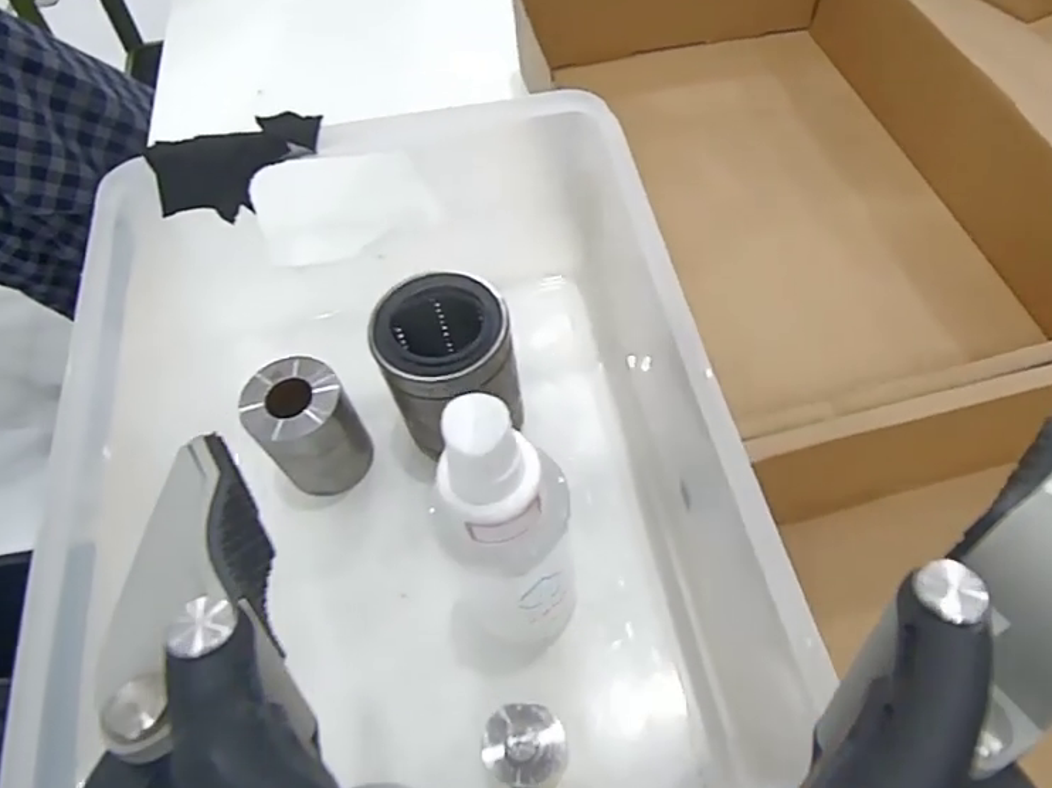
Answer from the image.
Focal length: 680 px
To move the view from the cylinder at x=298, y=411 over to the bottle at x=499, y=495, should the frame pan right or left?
right

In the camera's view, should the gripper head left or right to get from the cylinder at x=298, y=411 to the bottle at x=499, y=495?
right

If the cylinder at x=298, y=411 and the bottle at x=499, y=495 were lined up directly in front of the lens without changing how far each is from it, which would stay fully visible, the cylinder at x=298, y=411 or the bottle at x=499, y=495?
the bottle

